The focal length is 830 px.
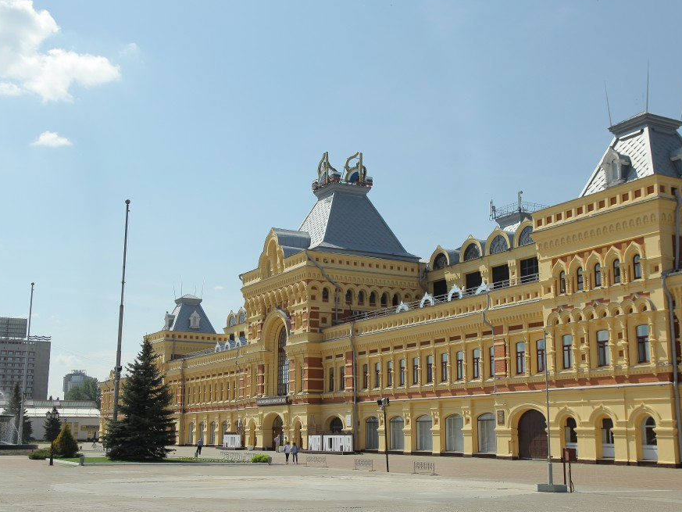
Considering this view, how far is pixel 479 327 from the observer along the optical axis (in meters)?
48.1

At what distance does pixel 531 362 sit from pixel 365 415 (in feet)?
56.3

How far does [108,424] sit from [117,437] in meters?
1.17

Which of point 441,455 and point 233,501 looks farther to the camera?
point 441,455

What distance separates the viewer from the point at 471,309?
48.8m

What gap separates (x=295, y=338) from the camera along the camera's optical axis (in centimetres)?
6330

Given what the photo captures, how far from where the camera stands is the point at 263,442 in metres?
67.6

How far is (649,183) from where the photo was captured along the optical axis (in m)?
37.6

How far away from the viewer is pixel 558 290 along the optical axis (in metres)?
42.0

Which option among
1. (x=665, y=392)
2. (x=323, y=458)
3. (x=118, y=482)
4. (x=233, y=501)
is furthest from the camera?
(x=323, y=458)

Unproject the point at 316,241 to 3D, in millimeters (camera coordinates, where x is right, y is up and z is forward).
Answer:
(-1935, 1118, 66242)

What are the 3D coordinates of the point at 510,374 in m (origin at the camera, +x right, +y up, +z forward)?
(9.27, -6.50, 45.47)

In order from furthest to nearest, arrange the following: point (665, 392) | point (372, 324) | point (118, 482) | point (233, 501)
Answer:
point (372, 324), point (665, 392), point (118, 482), point (233, 501)

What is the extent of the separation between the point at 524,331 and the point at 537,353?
1.45 metres

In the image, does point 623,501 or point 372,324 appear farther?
point 372,324

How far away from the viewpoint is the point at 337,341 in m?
60.2

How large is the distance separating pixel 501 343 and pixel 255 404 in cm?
3081

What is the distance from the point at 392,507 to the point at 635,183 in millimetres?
24507

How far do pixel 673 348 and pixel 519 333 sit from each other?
33.2 feet

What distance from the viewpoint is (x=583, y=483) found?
28.7 m

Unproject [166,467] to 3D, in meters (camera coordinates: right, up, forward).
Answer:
(-8.44, -10.21, 40.03)

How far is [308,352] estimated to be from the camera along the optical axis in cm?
6190

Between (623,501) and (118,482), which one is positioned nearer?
(623,501)
